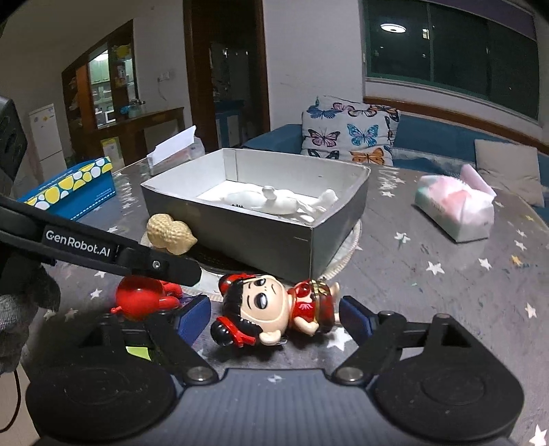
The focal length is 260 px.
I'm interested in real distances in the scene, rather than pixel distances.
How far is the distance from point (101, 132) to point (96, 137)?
16.7 cm

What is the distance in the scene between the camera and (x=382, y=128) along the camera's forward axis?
1.47m

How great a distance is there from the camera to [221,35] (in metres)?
2.93

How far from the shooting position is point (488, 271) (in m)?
0.24

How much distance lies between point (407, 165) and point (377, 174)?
130.1 centimetres

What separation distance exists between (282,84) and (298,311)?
219.3cm

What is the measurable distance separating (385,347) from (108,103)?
502.5cm

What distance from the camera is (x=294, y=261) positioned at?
242 millimetres

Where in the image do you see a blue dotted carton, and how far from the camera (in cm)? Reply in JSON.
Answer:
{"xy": [69, 187], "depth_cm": 38.9}

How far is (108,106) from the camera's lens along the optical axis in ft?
10.99

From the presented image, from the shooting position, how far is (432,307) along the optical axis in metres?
0.21

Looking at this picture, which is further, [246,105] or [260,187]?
[246,105]

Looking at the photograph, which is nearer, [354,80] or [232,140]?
[354,80]

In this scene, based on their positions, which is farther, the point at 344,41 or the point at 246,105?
the point at 246,105

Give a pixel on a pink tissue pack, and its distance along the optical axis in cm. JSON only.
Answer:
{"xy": [456, 209], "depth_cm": 28.6}

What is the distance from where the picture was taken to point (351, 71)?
64.78 inches

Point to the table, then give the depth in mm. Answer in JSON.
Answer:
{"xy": [445, 274], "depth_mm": 249}

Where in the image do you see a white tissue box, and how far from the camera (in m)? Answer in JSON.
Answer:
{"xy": [175, 151], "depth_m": 0.536}

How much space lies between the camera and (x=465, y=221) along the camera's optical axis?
0.907 ft

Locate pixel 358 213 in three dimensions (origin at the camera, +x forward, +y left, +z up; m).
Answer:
(0.335, -0.114, 0.032)

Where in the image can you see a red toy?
[144,298]

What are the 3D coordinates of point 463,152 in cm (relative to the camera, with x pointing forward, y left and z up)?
(144.1, -140.7, 63.3)
